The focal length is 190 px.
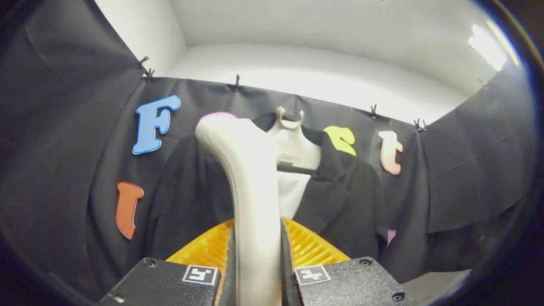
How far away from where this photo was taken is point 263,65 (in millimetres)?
1648

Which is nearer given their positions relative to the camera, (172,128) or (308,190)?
(308,190)

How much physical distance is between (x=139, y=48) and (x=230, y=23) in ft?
3.60

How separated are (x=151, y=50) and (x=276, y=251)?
2133mm

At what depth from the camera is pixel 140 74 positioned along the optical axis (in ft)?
2.58

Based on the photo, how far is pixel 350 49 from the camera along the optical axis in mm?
1741

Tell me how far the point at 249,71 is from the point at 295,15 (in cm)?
93.2

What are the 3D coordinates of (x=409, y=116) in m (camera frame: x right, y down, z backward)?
(1.013, -0.281, -1.057)

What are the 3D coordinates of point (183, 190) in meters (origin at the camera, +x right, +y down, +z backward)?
(-0.126, 0.063, -0.241)

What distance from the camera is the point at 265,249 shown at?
98mm

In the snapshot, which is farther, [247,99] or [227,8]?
[227,8]

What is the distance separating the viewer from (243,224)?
0.11 m

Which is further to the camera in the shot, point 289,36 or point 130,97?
point 289,36

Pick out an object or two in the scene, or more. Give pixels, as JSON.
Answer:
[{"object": "white hanger", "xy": [291, 141]}]

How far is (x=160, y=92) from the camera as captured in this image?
0.86m

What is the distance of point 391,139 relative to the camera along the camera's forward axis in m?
0.90

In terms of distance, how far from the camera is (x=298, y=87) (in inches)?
58.56

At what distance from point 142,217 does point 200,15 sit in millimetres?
2378
